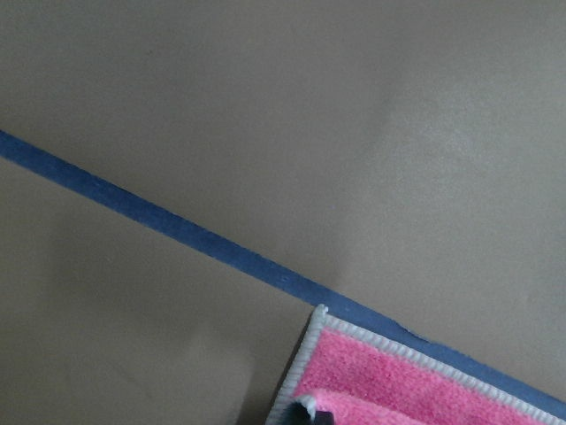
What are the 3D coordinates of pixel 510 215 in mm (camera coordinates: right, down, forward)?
(118, 0, 214)

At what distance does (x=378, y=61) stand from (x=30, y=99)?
0.165 meters

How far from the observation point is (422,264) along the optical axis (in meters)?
0.203

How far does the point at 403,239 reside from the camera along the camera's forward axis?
0.203m

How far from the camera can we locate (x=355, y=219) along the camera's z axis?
20.0cm

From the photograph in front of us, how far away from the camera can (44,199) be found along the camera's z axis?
17.7cm

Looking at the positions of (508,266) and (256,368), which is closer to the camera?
(256,368)

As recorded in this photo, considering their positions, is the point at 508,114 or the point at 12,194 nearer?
the point at 12,194

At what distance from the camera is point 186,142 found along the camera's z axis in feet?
0.623

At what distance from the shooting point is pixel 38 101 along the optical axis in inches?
7.14

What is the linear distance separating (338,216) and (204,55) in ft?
0.327

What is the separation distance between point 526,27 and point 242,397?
0.244m

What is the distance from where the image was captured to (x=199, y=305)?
18.4cm

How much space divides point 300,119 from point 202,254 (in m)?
0.080

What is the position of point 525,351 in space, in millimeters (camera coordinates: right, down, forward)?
(123, 69, 207)

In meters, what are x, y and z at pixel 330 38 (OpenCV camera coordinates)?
(0.023, -0.088, 0.206)

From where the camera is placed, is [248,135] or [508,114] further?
[508,114]

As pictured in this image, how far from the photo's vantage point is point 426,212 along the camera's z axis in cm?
20.6

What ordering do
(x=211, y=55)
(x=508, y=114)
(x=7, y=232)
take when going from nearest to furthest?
(x=7, y=232), (x=211, y=55), (x=508, y=114)

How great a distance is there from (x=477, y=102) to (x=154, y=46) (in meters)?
0.165

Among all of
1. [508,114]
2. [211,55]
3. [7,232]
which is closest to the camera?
[7,232]

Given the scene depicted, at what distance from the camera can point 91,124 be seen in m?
0.184

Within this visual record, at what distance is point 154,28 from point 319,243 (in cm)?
12.7
